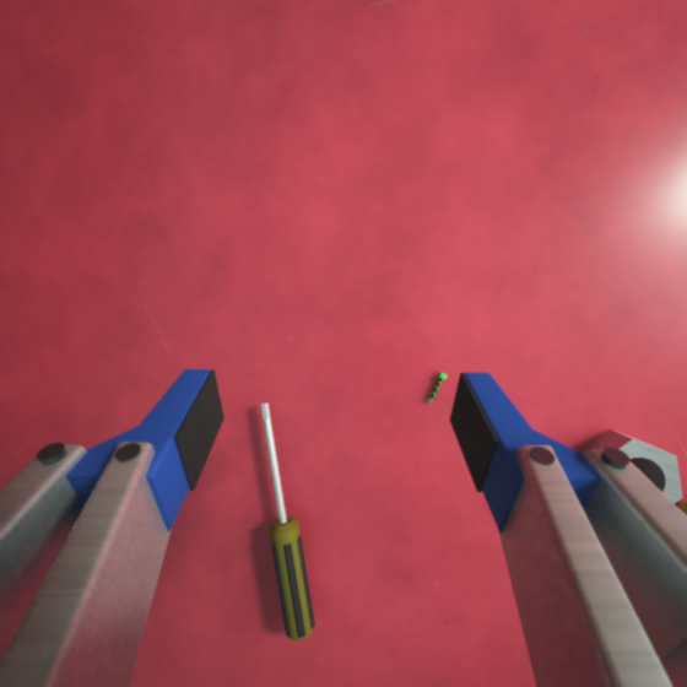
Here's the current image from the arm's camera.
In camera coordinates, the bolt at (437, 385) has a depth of twenty-one centimetres.
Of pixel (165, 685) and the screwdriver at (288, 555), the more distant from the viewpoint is pixel (165, 685).
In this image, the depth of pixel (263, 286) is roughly twenty-three centimetres.
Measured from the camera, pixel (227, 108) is twenty-three centimetres away.
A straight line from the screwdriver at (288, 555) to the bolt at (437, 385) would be fourteen centimetres long.
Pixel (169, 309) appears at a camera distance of twenty-four centimetres.
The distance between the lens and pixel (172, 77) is twenty-three centimetres.
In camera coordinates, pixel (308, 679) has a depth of twenty-three centimetres.
